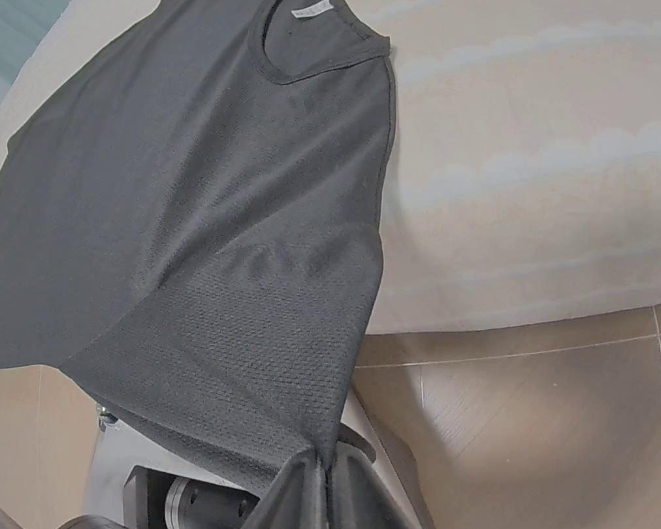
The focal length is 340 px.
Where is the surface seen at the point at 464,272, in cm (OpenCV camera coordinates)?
(8.4, 0.5, 20.4)

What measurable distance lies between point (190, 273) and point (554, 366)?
0.53 metres

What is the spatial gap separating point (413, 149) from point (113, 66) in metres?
0.40

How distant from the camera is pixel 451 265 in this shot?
19.8 cm

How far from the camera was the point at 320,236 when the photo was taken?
151 mm

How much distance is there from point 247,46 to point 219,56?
0.03 metres

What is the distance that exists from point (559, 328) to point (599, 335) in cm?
6.7

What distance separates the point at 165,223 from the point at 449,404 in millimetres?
476

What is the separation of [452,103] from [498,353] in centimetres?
43.9

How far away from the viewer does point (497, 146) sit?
154mm

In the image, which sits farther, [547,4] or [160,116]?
[160,116]

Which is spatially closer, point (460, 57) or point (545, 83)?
point (545, 83)

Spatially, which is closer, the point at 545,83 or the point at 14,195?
the point at 545,83

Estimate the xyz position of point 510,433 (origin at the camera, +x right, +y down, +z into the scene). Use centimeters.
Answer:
(27.4, 25.2, 44.2)

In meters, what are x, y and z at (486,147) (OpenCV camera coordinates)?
(0.078, -0.058, 0.156)

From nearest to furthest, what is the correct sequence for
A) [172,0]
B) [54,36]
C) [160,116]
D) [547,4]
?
[547,4] → [160,116] → [172,0] → [54,36]

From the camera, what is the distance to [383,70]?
7.20 inches

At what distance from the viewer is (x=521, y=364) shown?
1.547 feet

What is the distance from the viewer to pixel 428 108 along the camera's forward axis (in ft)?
0.56

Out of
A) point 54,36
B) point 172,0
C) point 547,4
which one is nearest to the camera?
point 547,4

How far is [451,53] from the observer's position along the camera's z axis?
177 millimetres

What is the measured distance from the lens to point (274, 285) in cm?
15.1

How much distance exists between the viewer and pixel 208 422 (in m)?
0.13
